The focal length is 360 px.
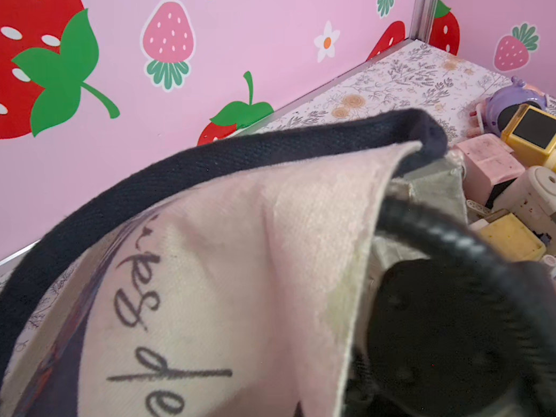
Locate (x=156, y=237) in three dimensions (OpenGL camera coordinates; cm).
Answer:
(-3.0, -0.7, -9.7)

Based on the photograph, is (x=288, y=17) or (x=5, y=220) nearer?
(x=5, y=220)

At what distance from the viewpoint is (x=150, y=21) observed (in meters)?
0.428

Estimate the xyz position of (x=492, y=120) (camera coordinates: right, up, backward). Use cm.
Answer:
(30.1, 11.4, -46.4)

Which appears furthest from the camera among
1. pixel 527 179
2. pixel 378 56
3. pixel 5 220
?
pixel 378 56

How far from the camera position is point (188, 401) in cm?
9.5

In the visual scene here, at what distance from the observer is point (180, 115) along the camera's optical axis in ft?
1.661

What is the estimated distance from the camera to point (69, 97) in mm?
421

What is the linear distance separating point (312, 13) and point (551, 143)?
378 millimetres

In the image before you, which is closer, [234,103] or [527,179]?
[527,179]

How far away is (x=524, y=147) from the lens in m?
0.393

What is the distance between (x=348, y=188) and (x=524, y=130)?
0.438 metres

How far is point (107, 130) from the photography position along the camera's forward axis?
0.462 metres

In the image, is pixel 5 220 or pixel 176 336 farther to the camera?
pixel 5 220

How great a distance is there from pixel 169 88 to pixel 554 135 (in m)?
0.473

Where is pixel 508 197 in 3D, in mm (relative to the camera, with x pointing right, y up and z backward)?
(255, 11, -365)

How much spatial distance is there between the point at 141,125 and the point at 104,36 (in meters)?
0.104

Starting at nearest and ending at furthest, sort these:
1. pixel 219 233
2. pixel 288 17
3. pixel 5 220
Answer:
pixel 219 233 → pixel 5 220 → pixel 288 17

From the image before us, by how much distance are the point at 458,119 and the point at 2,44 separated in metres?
0.560

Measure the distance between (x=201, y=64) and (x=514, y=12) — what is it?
1.813ft

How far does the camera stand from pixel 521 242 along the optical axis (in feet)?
1.098

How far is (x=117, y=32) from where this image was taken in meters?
0.414

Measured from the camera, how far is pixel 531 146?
0.387 metres
